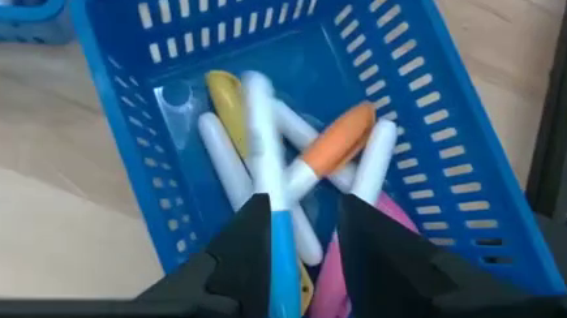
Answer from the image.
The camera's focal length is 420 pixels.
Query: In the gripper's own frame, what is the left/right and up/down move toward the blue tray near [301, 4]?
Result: The gripper should go 0.5 cm right and 4.5 cm up.
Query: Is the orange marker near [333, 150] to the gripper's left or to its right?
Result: The answer is right.
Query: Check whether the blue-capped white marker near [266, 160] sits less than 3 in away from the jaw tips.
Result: Yes
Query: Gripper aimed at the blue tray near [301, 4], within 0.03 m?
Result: No
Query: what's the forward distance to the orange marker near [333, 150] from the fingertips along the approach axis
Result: About 5.5 cm.
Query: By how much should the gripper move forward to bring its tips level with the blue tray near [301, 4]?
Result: 9.3 cm forward.
